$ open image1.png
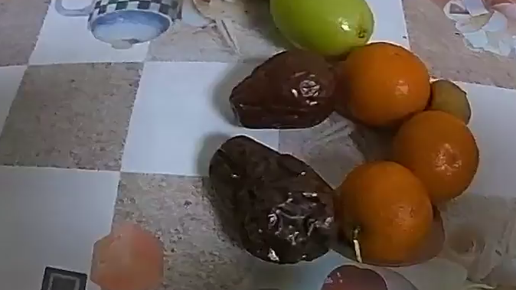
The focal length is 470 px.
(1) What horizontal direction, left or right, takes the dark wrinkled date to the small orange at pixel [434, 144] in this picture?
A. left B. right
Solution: B. right
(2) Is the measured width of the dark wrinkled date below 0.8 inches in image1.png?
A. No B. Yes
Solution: A. No
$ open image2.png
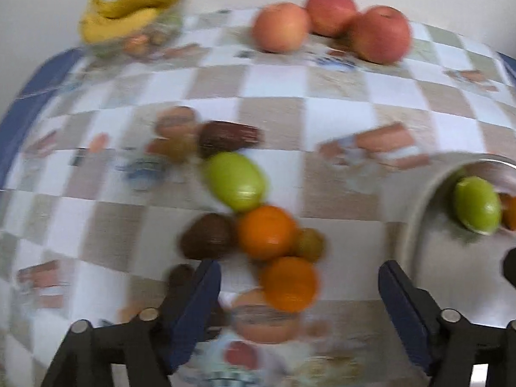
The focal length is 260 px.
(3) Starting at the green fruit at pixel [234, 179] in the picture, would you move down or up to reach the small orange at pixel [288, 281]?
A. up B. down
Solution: B. down
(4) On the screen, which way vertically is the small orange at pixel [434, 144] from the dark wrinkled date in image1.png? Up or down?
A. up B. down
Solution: A. up
